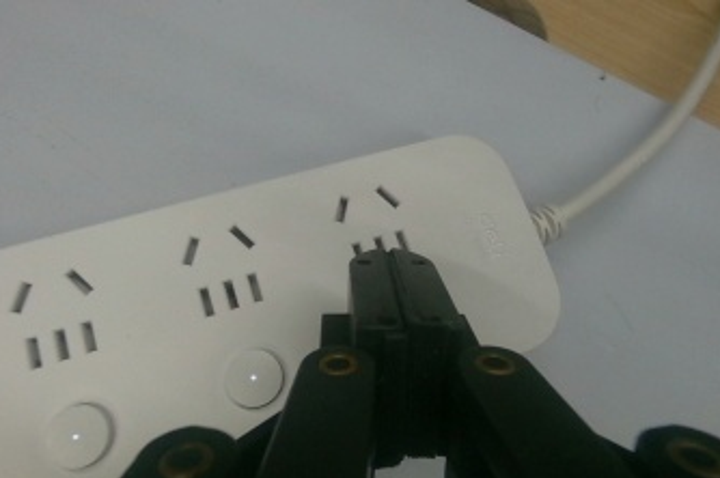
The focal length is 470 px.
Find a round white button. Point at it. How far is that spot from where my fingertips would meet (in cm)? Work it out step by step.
Where the fingertips would meet: pixel (372, 285), depth ≈ 11.2 cm
Round white button: pixel (255, 375), depth ≈ 12.1 cm
Ahead = object depth − fingertip depth = 12.1 − 11.2 = 0.9 cm
Right of the fingertips ≈ -3.0 cm
Down from the fingertips ≈ 2.4 cm
Total distance = √(ahead² + right² + down²) = √(0.9² + (-3.0)² + 2.4²) = 3.9 cm
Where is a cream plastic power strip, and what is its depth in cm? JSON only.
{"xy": [115, 332], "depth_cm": 12.1}
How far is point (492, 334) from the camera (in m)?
0.131
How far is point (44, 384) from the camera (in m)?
0.116
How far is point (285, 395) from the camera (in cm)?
12.2
